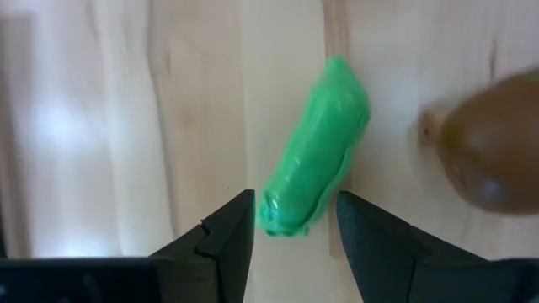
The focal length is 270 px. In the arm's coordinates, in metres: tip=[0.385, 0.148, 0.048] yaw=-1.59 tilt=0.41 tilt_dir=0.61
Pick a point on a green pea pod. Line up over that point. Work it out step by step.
Green pea pod: pixel (313, 167)
Spot straight below the gripper: (298, 199)
Gap right in the image: about 0.006 m
Gap up in the image: about 0.014 m
Image right, in the arm's axes = (cos(yaw), sin(yaw)) = (cos(-1.59), sin(-1.59)) = (-0.019, -1.000)
Image up, in the arm's axes = (-sin(yaw), cos(yaw)) = (1.000, -0.019)
Move = gap right * image right + gap up * image up = 0.006 * (-0.019, -1.000) + 0.014 * (1.000, -0.019) = (0.014, -0.006) m
Goal = tip + move = (0.385, 0.148) + (0.014, -0.006) = (0.399, 0.142) m
Distance to move = sqrt(0.014^2 + (-0.006)^2) = 0.015 m
Lined up already (within 0.02 m)? 0.015 < 0.02, so yes
